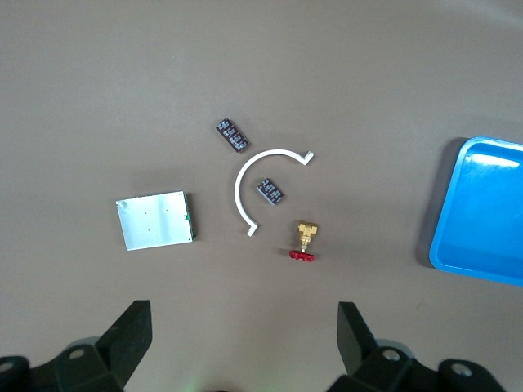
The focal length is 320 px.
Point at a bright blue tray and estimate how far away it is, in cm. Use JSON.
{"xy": [478, 237], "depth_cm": 63.1}
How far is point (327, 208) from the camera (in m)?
0.627
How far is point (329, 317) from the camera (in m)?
0.664
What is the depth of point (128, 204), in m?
0.592
